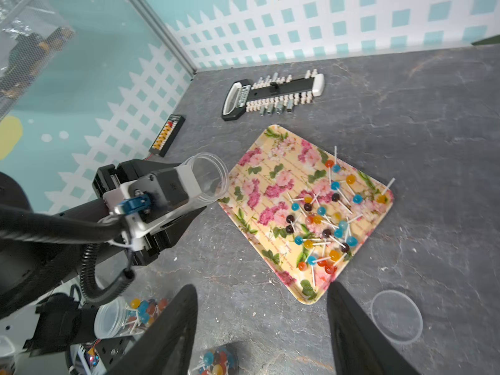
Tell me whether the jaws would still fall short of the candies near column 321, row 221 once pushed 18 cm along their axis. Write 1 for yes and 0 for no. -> 1
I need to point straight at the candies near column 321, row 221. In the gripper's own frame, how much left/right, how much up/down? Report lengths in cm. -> Right 10.2 cm, down 12.6 cm
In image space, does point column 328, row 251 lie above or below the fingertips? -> Above
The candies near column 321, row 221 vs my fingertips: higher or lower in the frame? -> Higher
